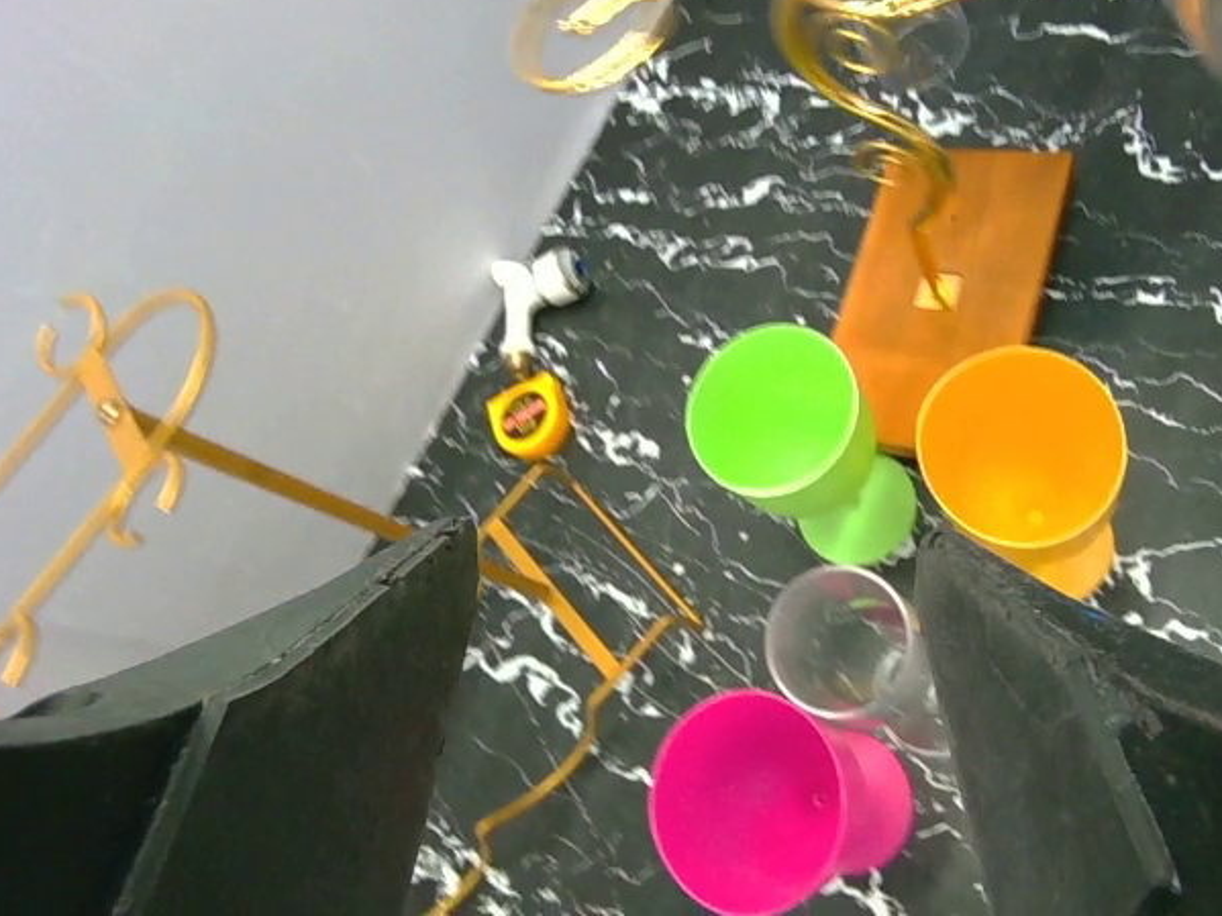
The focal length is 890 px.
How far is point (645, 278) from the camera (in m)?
0.680
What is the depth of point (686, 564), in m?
0.580
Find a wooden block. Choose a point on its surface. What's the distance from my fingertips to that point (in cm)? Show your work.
Where the fingertips would meet: at (691, 540), depth: about 14.9 cm
Wooden block: at (904, 339), depth: about 55.4 cm
Forward = object depth - fingertip depth = 55.4 - 14.9 = 40.5 cm
Right of the fingertips: about 12.7 cm
Down from the fingertips: about -7.7 cm
Distance = sqrt(forward^2 + right^2 + down^2) = sqrt(40.5^2 + 12.7^2 + (-7.7)^2) = 43.1 cm
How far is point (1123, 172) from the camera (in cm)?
55.8
